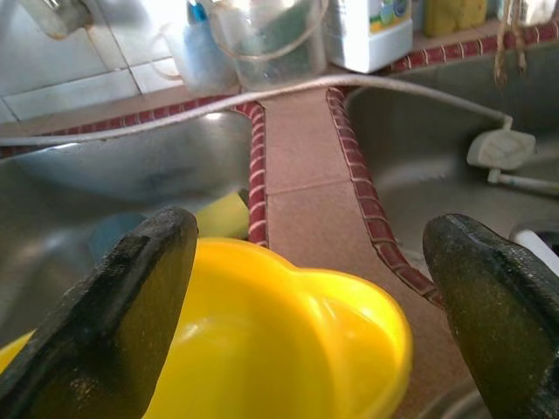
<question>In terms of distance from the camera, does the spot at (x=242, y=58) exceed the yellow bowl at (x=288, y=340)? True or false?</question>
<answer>True.</answer>
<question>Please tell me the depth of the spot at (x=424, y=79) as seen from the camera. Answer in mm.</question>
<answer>Roughly 394 mm.</answer>
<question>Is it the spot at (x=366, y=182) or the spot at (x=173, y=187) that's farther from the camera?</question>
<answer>The spot at (x=173, y=187).</answer>
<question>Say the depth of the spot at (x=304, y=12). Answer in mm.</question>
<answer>Roughly 329 mm.</answer>
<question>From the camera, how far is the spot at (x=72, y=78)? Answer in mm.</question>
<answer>Roughly 467 mm.</answer>
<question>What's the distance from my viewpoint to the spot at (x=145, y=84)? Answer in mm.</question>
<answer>Roughly 474 mm.</answer>
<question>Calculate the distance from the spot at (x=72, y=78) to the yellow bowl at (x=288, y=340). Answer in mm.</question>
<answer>Roughly 492 mm.</answer>
